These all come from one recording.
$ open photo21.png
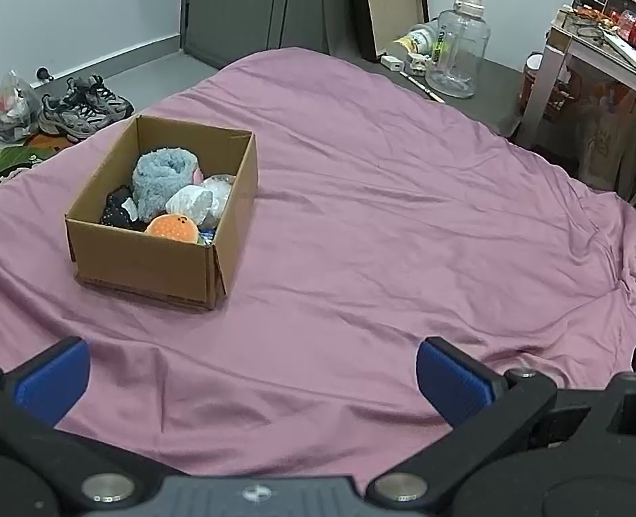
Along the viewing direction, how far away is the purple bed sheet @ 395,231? 628 mm
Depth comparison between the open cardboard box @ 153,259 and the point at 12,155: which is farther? the point at 12,155
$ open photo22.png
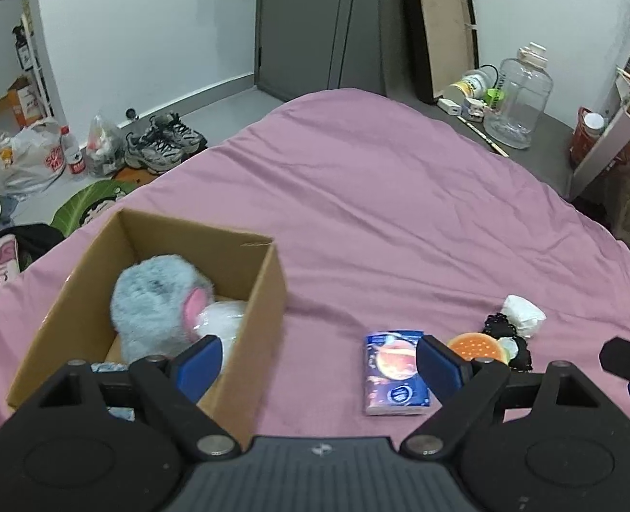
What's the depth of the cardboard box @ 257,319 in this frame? 247 mm
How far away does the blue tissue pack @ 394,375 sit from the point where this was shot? 277 mm
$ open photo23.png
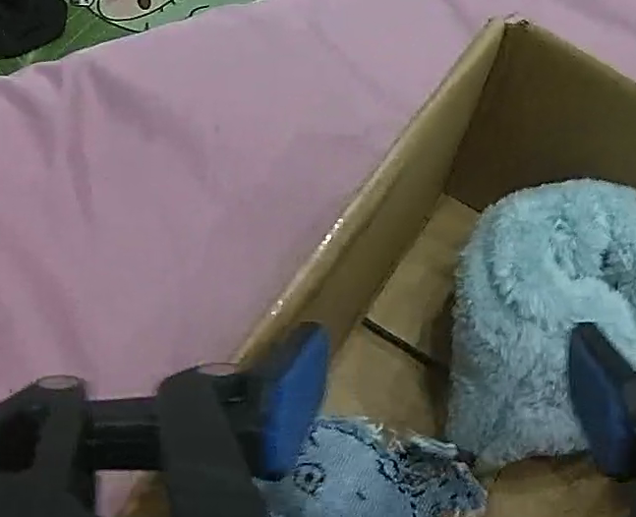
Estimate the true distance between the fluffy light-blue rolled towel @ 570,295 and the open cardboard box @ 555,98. 72 mm
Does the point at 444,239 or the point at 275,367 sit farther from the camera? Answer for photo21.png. the point at 444,239
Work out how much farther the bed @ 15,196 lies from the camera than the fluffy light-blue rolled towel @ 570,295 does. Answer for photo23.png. 67 mm
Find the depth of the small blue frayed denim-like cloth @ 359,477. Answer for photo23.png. 217 mm
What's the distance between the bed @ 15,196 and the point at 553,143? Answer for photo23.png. 206 mm
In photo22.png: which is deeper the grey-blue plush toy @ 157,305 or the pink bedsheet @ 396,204 the pink bedsheet
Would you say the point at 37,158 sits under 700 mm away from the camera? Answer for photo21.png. no
